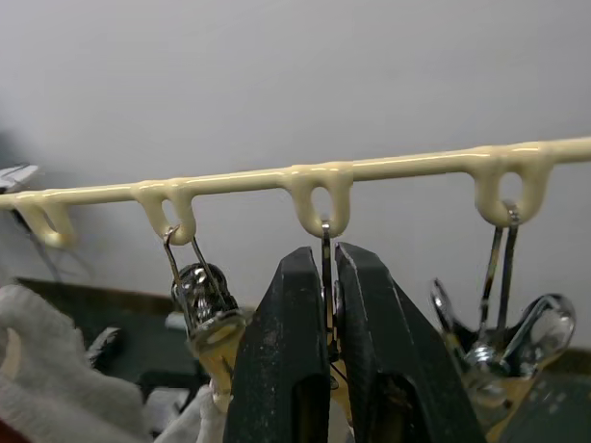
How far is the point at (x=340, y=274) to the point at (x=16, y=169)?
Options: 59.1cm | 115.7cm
115.7cm
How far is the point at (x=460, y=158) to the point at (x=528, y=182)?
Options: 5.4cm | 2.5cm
2.5cm
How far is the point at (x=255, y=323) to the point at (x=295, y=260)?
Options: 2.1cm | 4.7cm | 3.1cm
2.1cm
